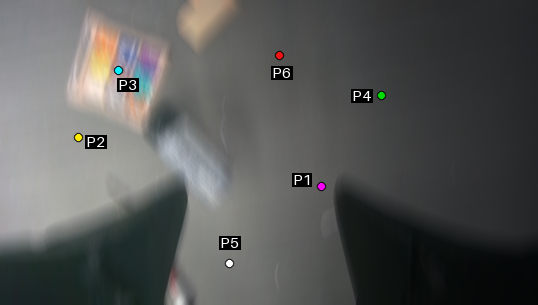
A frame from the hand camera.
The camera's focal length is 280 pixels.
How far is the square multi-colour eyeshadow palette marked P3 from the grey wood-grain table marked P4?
0.249 metres
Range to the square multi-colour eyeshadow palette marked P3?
0.243 metres
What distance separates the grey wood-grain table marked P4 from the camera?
0.274 metres
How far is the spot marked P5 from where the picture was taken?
0.302 metres
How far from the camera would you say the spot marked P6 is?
0.257 metres
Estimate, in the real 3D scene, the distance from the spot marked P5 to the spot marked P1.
0.132 metres
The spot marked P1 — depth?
0.290 metres
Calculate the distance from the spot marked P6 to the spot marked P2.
0.205 metres
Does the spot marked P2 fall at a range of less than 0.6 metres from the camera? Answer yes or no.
yes
